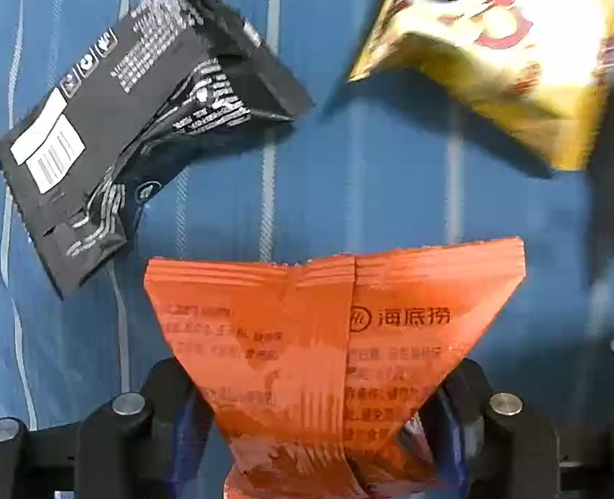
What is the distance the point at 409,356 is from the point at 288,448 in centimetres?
3.2

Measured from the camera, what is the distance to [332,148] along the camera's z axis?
0.477 ft

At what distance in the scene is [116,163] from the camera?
0.509 ft

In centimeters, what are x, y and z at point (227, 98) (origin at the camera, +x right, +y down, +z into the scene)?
(-2.8, -5.2, 14.4)

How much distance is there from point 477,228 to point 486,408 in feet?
0.27

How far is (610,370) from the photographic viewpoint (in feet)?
0.49

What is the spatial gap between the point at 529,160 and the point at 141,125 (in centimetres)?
14.2

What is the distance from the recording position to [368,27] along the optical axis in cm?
13.7

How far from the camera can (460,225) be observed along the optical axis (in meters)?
0.14

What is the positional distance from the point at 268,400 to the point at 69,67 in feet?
0.51

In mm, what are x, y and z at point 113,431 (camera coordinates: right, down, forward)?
(-35, 34, 71)

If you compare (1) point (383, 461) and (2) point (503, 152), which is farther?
(2) point (503, 152)

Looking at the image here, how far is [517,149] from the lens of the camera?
0.451ft

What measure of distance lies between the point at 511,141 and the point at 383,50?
5.5 cm

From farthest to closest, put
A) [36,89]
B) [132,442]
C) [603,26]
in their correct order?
[36,89] → [603,26] → [132,442]

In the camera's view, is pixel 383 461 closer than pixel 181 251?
Yes

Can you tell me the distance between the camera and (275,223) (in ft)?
0.50

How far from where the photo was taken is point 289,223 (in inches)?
6.00

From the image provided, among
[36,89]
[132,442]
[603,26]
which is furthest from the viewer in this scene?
[36,89]

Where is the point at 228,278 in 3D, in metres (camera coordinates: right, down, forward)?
(-0.017, 0.006, 0.095)

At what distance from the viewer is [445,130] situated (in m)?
0.14

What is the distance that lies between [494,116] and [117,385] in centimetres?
18.8

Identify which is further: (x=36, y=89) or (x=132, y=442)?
(x=36, y=89)
